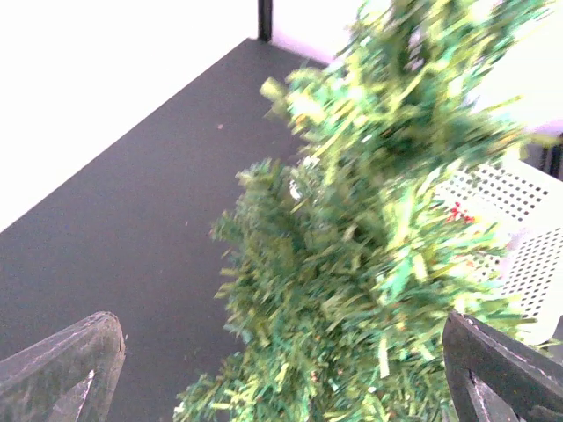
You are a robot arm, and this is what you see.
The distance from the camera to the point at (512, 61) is 26 inches.
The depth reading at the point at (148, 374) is 17 inches.
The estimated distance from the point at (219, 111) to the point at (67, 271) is 16 inches.
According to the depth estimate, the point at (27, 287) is 19 inches from the camera.
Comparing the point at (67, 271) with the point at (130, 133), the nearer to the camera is the point at (67, 271).
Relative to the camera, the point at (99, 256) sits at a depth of 20 inches.
